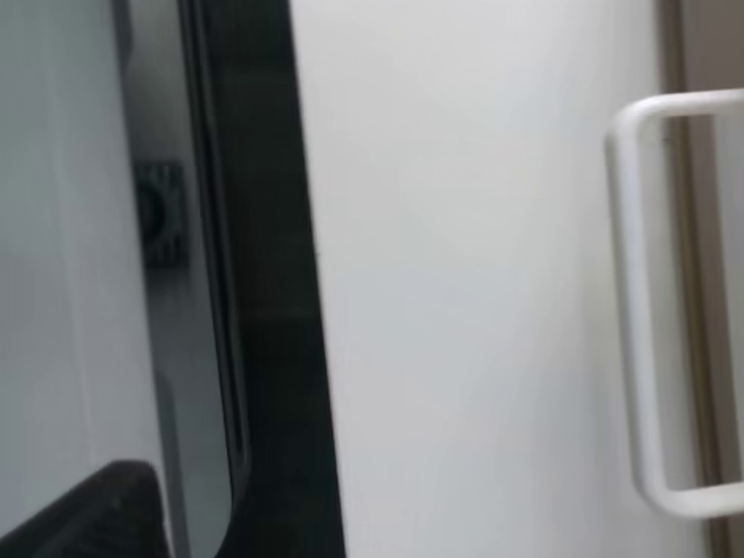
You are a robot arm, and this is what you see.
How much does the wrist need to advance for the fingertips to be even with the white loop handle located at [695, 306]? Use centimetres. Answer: Roughly 14.9 centimeters
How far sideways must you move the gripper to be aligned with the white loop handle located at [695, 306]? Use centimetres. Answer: Right: 5.6 centimeters
